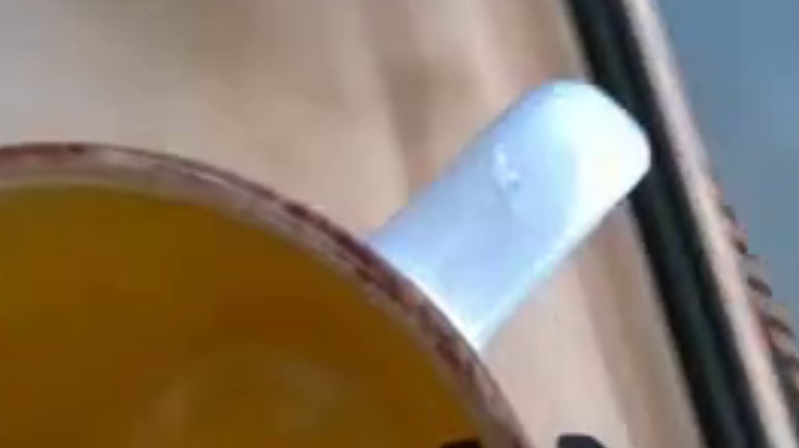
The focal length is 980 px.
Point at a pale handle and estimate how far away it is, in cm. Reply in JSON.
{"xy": [552, 164], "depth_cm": 12.4}
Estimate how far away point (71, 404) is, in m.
0.14
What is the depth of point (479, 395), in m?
0.09
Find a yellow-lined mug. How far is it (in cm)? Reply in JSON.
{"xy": [22, 434], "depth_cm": 13.3}
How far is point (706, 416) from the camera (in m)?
0.40
